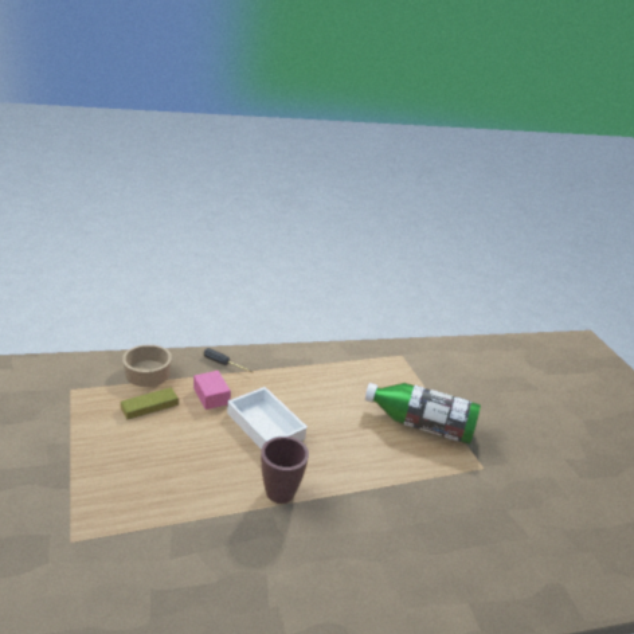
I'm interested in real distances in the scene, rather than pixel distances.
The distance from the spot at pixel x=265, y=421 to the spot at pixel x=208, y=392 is 10 centimeters.
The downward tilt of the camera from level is 31°.
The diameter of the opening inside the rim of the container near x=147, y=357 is 7 centimeters.
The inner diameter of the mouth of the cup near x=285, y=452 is 5 centimeters.
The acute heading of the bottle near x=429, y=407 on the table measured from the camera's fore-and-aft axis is 75°.
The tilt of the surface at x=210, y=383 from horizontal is 0°.
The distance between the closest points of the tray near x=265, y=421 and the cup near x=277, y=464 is 4 centimeters.
